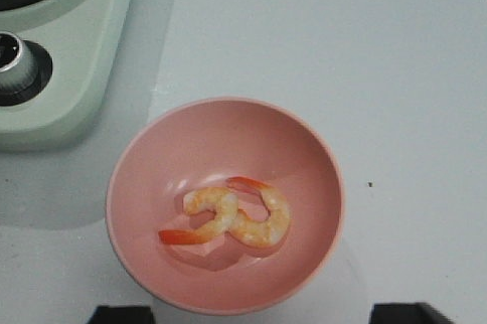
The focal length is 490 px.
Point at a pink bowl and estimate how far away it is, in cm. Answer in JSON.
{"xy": [208, 141], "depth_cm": 32.3}
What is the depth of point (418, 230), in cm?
33.6
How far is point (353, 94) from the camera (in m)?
0.381
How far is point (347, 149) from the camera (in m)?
0.361
